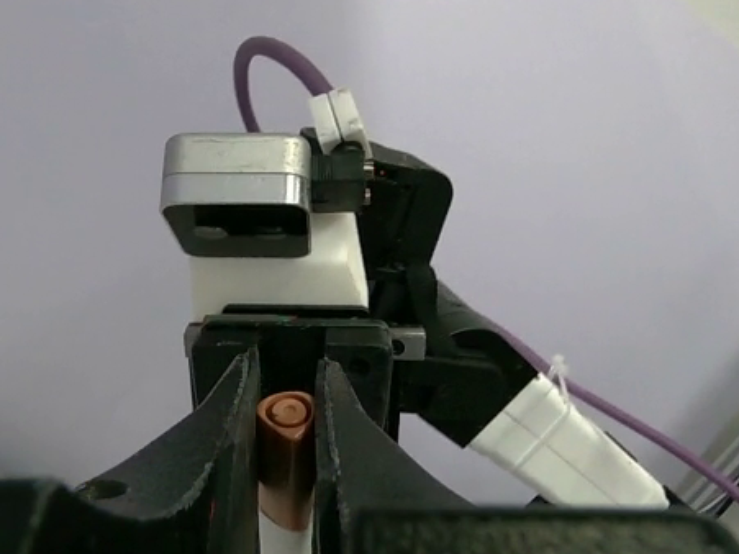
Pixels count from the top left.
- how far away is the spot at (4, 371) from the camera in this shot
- 741 millimetres
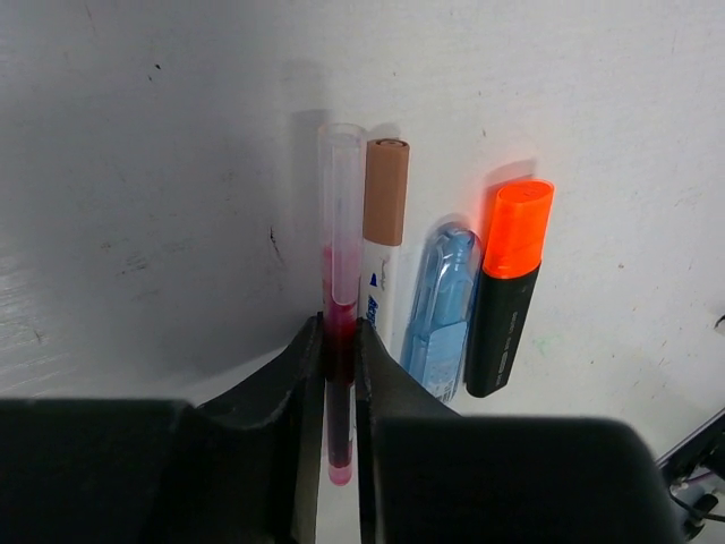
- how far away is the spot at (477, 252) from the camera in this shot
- 162 millimetres
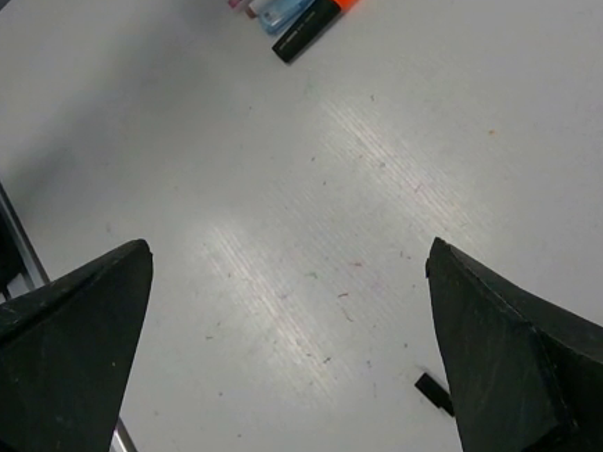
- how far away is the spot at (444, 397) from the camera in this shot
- 395 millimetres
